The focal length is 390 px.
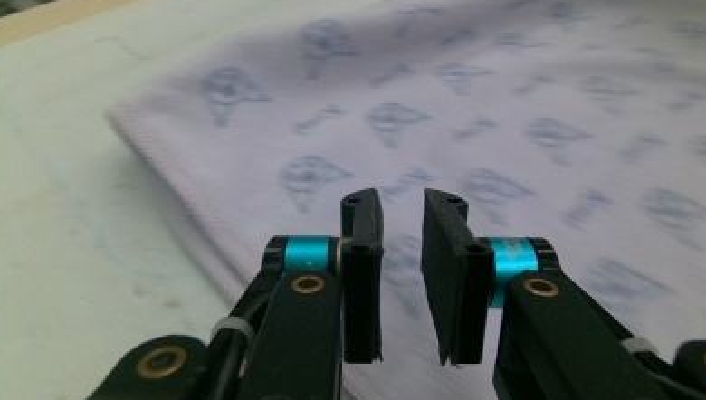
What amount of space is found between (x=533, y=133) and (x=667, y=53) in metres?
0.130

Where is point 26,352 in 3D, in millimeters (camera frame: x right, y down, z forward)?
(-109, 51, 133)

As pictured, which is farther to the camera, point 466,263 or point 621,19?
point 621,19

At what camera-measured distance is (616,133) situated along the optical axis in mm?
199

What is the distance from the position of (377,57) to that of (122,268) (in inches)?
6.44

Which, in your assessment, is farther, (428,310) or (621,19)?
(621,19)

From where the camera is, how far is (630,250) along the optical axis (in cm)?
15.8

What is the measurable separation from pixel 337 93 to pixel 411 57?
5.4cm

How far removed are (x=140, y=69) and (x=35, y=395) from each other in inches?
6.62

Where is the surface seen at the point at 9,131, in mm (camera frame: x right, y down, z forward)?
(-166, -33, 193)

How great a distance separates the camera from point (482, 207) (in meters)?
0.170

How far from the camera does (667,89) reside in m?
0.222

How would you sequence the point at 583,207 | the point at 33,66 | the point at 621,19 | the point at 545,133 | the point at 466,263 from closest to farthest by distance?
the point at 466,263, the point at 583,207, the point at 545,133, the point at 33,66, the point at 621,19

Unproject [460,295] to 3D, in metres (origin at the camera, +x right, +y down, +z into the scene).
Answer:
(0.021, 0.019, 0.076)

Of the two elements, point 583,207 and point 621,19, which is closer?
point 583,207

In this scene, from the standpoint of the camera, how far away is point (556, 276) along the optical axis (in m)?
0.074

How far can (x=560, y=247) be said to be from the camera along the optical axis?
159 mm

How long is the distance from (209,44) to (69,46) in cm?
8.1

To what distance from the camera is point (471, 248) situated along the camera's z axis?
0.078m

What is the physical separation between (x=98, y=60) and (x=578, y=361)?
10.59 inches

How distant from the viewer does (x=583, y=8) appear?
0.905 ft

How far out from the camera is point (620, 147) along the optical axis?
0.632 ft

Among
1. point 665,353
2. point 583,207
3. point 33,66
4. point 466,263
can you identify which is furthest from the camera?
point 33,66
